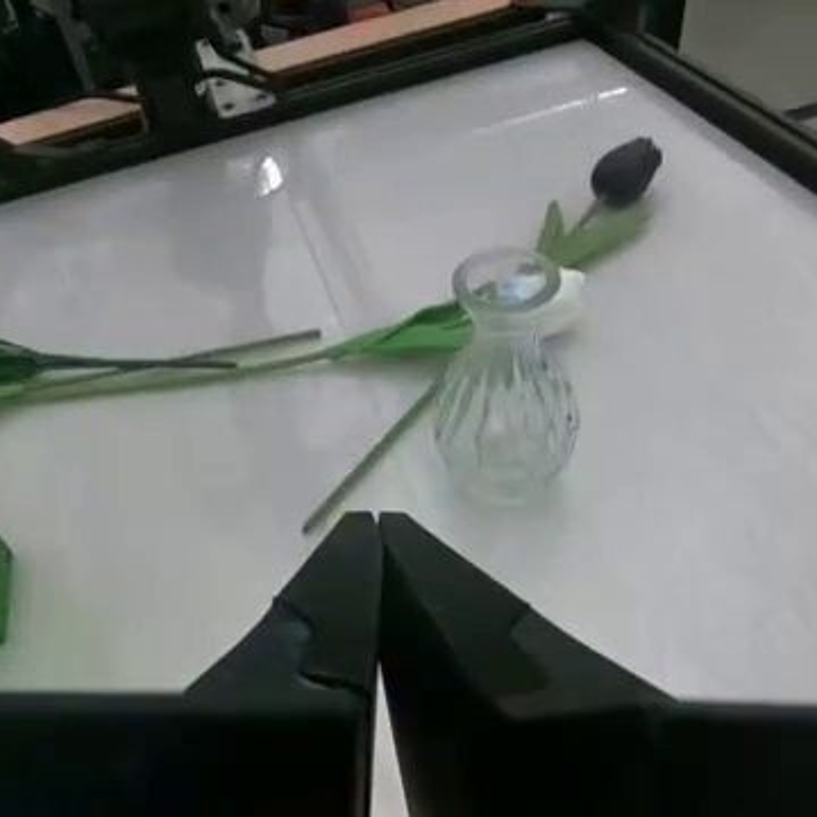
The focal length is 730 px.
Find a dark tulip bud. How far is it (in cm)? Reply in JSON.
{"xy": [625, 169], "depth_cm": 44.6}
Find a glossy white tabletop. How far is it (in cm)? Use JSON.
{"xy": [150, 250], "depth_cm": 52.7}
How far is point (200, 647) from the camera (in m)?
0.305
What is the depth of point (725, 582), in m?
0.284
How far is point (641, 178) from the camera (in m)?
0.448
